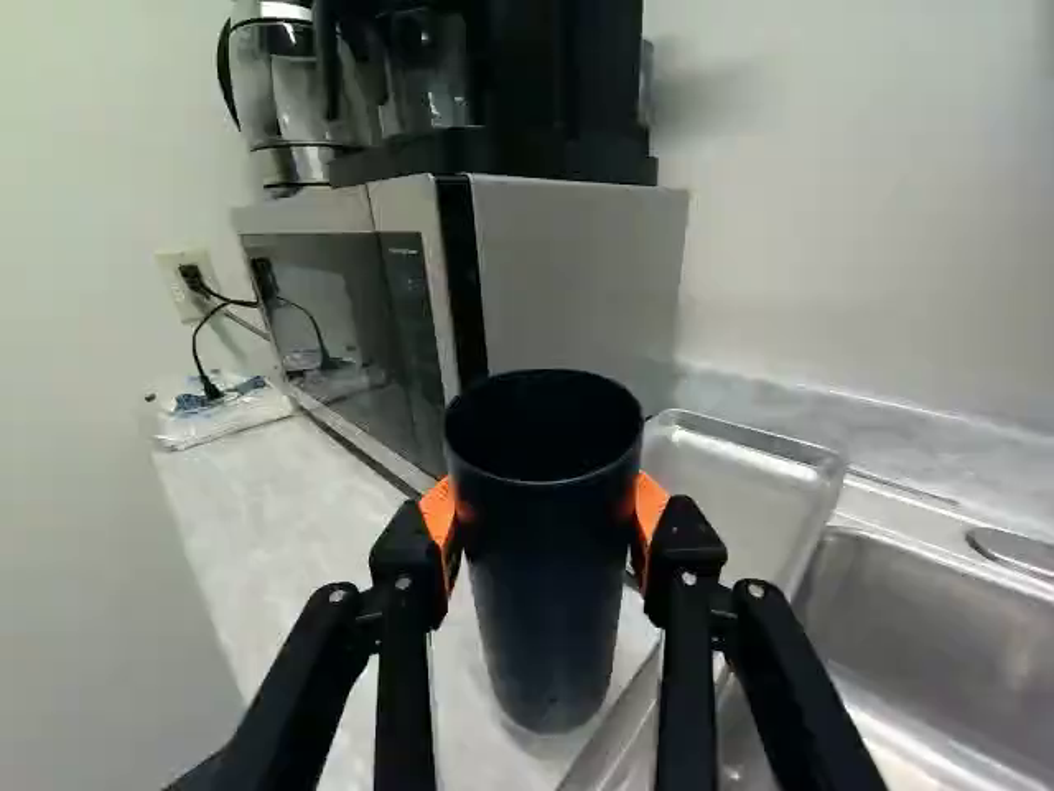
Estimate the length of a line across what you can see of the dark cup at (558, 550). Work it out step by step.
True size ≈ 16.8 cm
Edges: (550, 370), (567, 730)
Size in the image = √((567 - 550)² + (730 - 370)²) = 360 px
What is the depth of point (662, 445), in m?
0.540
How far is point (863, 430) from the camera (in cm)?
47.0
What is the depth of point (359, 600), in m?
0.121
